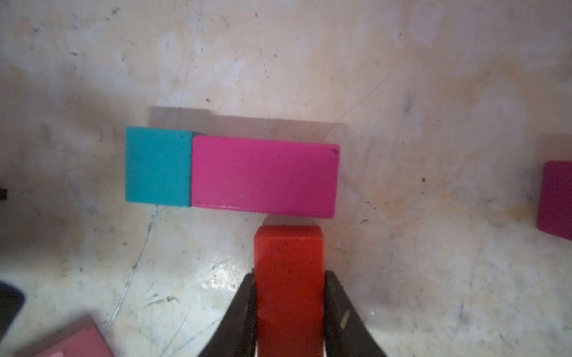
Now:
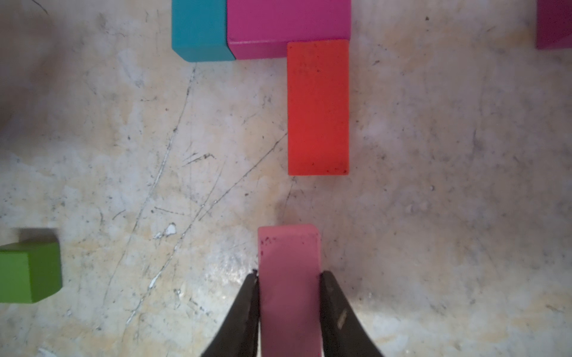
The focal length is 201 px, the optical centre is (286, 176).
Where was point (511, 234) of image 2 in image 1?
out of view
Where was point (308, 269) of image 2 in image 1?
moved
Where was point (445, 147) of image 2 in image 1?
[429, 317]
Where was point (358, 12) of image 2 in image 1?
[348, 163]
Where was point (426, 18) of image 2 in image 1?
[423, 179]
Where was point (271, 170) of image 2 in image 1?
hidden
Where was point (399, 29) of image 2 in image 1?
[392, 188]
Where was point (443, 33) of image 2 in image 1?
[440, 198]
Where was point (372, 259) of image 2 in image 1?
out of view
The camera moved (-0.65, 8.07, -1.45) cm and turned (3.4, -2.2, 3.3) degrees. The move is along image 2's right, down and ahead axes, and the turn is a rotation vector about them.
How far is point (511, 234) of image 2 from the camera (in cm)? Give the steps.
In image 1: out of view, so can't triangulate
Depth ≈ 10.4 cm
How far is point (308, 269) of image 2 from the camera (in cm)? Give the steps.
In image 1: it moved, so can't triangulate
Depth ≈ 8.7 cm
